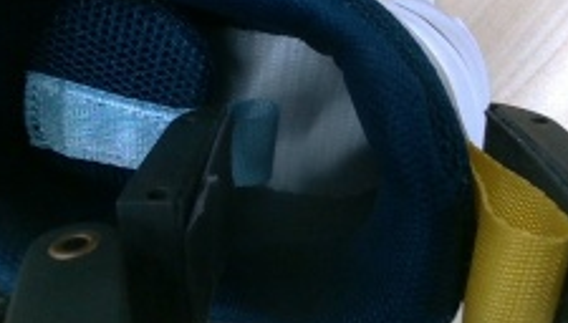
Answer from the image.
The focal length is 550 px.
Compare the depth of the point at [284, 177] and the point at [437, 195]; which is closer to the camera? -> The point at [437, 195].
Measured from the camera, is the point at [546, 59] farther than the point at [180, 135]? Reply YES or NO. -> YES.
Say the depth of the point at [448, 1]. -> About 16.8 centimeters.
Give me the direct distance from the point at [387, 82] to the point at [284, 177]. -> About 6.4 centimeters.
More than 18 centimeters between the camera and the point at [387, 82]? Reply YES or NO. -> NO.
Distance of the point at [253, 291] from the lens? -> About 9.7 centimeters.
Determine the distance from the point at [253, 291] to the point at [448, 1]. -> About 11.6 centimeters.
